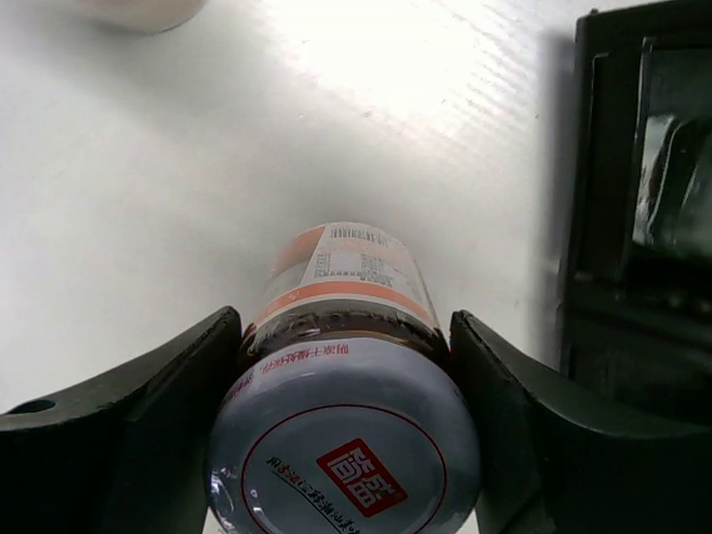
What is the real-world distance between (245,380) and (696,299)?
171 mm

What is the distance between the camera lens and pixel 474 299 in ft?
0.812

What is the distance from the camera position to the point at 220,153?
0.224 meters

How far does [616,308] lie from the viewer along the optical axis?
197 mm

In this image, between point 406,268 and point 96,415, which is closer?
point 96,415

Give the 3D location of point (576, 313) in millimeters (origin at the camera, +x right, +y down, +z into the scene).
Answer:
(96, 20, 210)

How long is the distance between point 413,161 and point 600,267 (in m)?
0.093

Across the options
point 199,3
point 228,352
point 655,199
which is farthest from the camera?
point 199,3

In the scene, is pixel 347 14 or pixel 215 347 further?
pixel 347 14

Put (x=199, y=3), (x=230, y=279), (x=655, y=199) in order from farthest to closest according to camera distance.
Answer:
(x=230, y=279) > (x=199, y=3) > (x=655, y=199)

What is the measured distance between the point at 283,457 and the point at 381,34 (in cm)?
17.9

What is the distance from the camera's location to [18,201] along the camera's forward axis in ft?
0.756

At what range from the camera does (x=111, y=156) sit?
224 mm

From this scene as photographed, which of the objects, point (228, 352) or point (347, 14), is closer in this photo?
point (228, 352)

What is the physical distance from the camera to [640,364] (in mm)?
195

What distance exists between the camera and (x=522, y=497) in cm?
8.0

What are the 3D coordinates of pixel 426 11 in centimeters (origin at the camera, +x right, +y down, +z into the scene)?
(3.0, -10.8, 20.6)

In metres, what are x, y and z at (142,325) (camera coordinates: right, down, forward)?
(-0.109, 0.030, 0.251)

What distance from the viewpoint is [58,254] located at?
0.239 metres

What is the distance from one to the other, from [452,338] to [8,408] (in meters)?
0.254

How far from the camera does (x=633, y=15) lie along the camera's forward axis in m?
0.169

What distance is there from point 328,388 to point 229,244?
0.159 m

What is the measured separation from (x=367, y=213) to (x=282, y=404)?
15.1 cm
